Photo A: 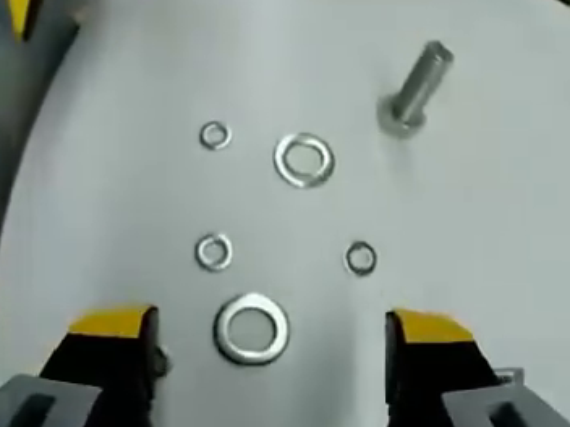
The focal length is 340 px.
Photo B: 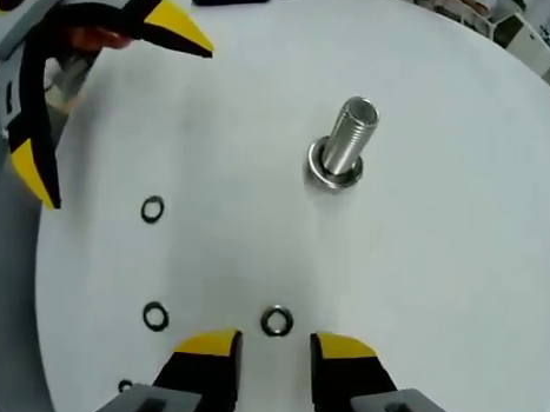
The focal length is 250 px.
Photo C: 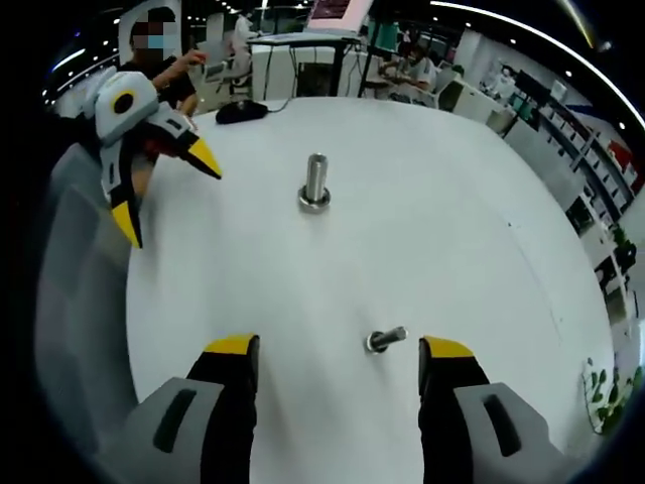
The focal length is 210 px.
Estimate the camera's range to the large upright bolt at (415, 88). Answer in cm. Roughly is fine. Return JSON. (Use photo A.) {"value_cm": 18}
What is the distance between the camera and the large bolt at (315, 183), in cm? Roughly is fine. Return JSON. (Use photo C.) {"value_cm": 21}
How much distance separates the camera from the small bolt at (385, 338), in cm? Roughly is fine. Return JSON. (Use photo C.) {"value_cm": 14}
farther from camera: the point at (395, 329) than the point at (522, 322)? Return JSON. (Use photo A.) {"value": false}
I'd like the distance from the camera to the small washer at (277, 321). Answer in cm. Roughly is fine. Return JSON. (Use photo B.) {"value_cm": 13}
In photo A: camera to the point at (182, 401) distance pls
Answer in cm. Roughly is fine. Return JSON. {"value_cm": 14}
